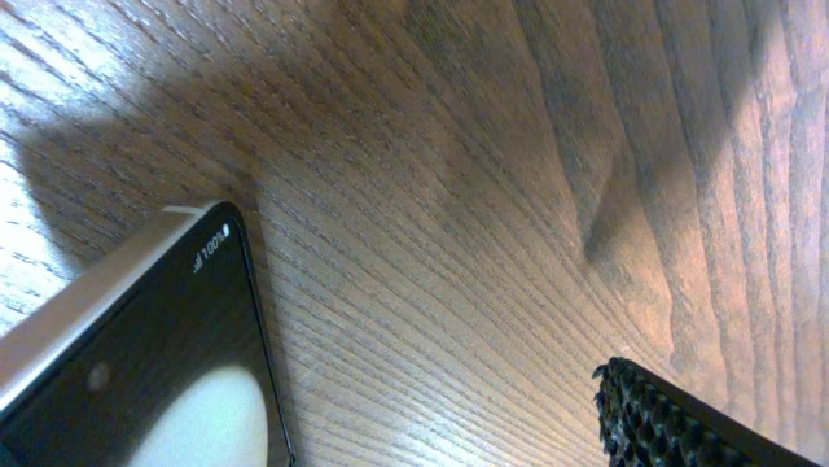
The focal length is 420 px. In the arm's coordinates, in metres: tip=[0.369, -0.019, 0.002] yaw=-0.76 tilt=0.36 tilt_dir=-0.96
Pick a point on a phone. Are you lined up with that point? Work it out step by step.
Phone: pixel (139, 371)
Spot straight below the gripper: (393, 338)
Error right in the picture ~ -0.044 m
Error up in the picture ~ 0.032 m (measured parallel to the ground, though from here the point appears below the landing spot)
Picture right, in the arm's axes = (cos(yaw), sin(yaw)) = (cos(-0.76), sin(-0.76)) = (0.725, -0.689)
Picture up, in the arm's axes = (-sin(yaw), cos(yaw)) = (0.689, 0.725)
Move = error right * picture right + error up * picture up = -0.044 * (0.725, -0.689) + 0.032 * (0.689, 0.725) = (-0.010, 0.054) m
New position = tip + move = (0.369, -0.019) + (-0.010, 0.054) = (0.359, 0.035) m
Distance to move = sqrt((-0.010)**2 + 0.054**2) = 0.055 m
Lined up (within 0.02 m)? 0.055 >= 0.02, so no
